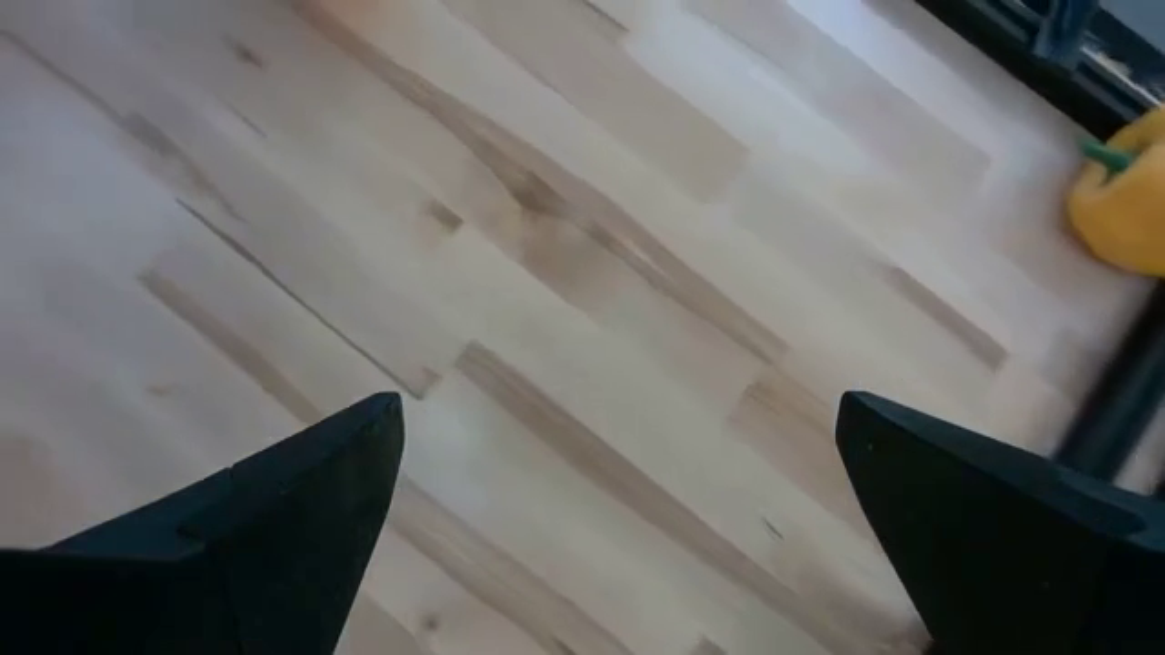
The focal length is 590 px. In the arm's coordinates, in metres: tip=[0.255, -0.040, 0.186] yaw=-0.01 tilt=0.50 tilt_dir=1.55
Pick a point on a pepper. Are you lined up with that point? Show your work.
Pepper: pixel (1118, 191)
Going straight down, the gripper lands at: (601, 417)
Gap right in the image: about 0.264 m
Gap up in the image: about 0.116 m
Image right, in the arm's axes = (cos(yaw), sin(yaw)) = (cos(-0.01), sin(-0.01)) = (1.000, -0.010)
Image up, in the arm's axes = (-sin(yaw), cos(yaw)) = (0.010, 1.000)
Move = gap right * image right + gap up * image up = 0.264 * (1.000, -0.010) + 0.116 * (0.010, 1.000) = (0.265, 0.113) m
New position = tip + move = (0.255, -0.040) + (0.265, 0.113) = (0.520, 0.073) m
Distance to move = sqrt(0.265^2 + 0.113^2) = 0.288 m
Lined up (within 0.02 m)? 0.288 >= 0.02, so no
